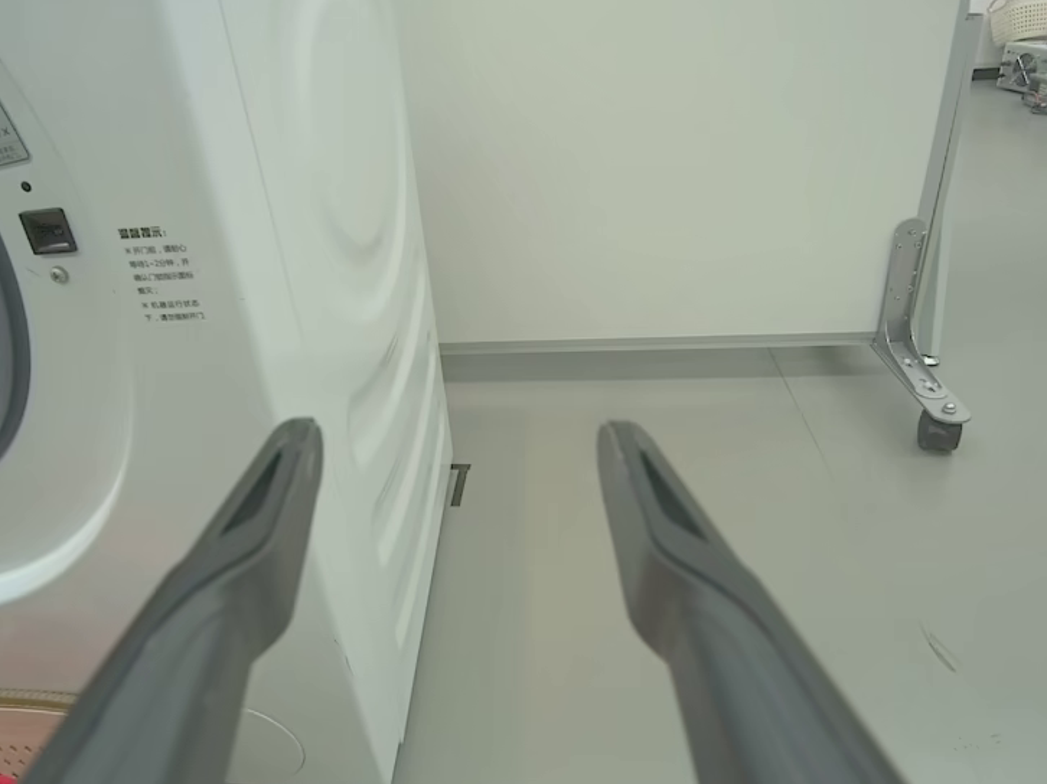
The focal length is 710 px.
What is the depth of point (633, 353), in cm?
108.6
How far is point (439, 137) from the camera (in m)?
0.85
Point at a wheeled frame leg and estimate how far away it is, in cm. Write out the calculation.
Position in the image: (942, 410)
Edge pixels: (891, 248), (937, 452)
Size in pixels = sqrt((937 - 891)^2 + (452 - 248)^2) = 209 px
Real size ≈ 25.5 cm
Distance = focal length * real size / size in pixels = 710 * 25.5 / 209 = 86.6 cm
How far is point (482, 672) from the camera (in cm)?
63.3
